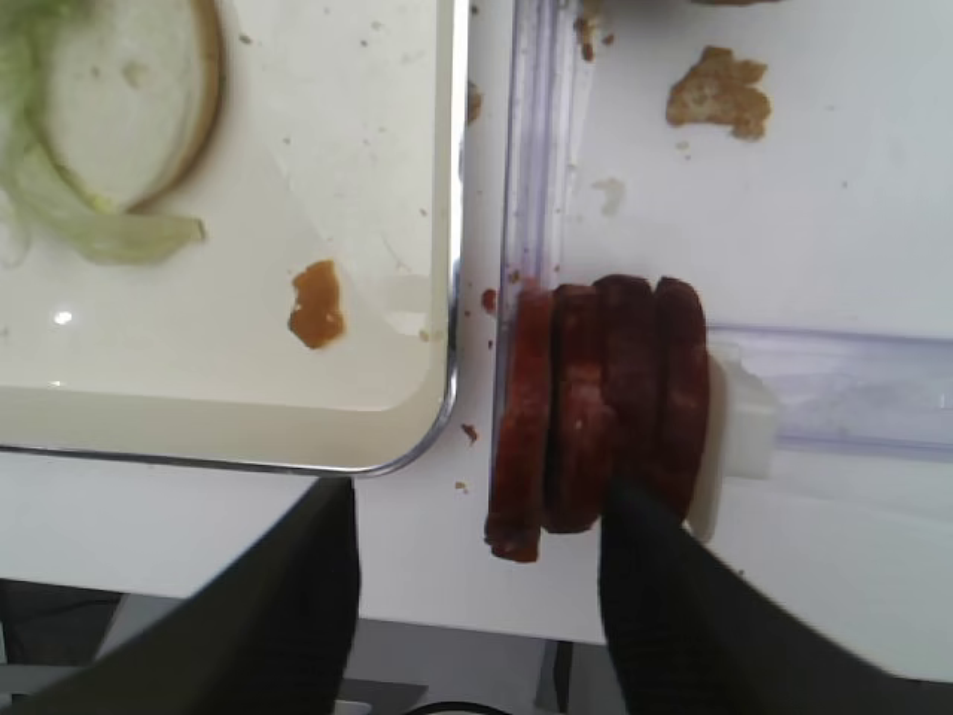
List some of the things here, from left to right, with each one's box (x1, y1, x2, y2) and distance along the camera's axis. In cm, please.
white tray: [0, 0, 469, 474], 20.1 cm
green lettuce leaf: [0, 0, 203, 265], 18.8 cm
white bread slice: [40, 0, 220, 213], 18.9 cm
brown food crumb: [289, 261, 345, 349], 21.3 cm
brown food crumb: [468, 80, 482, 125], 19.7 cm
brown food crumb: [481, 289, 497, 316], 20.9 cm
red sausage: [485, 287, 554, 563], 14.9 cm
red sausage: [544, 286, 615, 533], 15.3 cm
brown food crumb: [575, 16, 594, 63], 19.0 cm
red sausage: [596, 276, 660, 480], 15.4 cm
red sausage: [649, 279, 710, 518], 16.1 cm
brown food crumb: [666, 46, 771, 140], 19.0 cm

